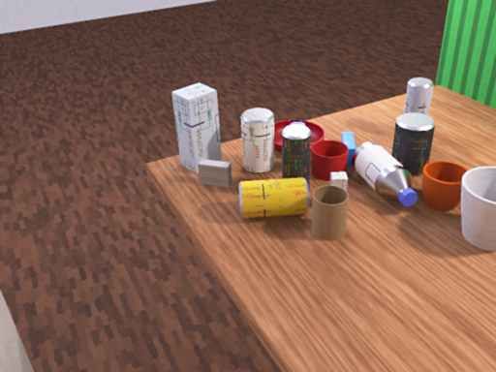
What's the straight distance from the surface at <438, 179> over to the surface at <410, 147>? Around 0.083 metres.
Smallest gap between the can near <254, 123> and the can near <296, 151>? Around 0.066 metres.
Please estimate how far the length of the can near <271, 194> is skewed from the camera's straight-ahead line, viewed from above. Around 88°.
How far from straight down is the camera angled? Around 58°.
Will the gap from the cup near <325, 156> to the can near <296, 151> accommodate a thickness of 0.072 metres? No.
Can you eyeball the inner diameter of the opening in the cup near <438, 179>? Around 0.072 metres.
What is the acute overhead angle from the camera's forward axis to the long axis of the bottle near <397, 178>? Around 15°.
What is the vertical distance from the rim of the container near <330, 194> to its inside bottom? Around 0.067 metres.
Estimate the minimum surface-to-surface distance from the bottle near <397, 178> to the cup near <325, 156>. Around 0.008 metres.
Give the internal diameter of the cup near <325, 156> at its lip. Around 0.071 metres.
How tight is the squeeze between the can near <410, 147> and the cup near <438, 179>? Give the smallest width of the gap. Around 0.055 metres.
